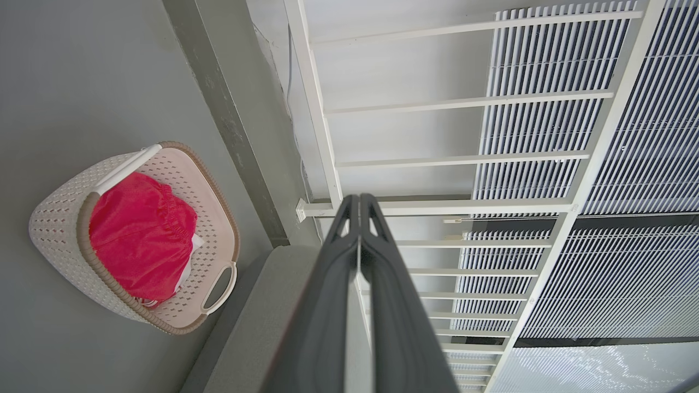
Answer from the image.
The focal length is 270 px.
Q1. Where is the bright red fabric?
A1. The bright red fabric is inside the basket.

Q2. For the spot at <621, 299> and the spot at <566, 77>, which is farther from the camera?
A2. The spot at <621, 299>.

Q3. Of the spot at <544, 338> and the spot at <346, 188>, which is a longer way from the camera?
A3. The spot at <544, 338>.

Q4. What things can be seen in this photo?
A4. Basket, red cloth, white railing, blinds, gripper

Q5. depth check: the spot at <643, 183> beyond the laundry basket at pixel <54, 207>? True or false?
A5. True.

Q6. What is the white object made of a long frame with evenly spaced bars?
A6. It is a railing.

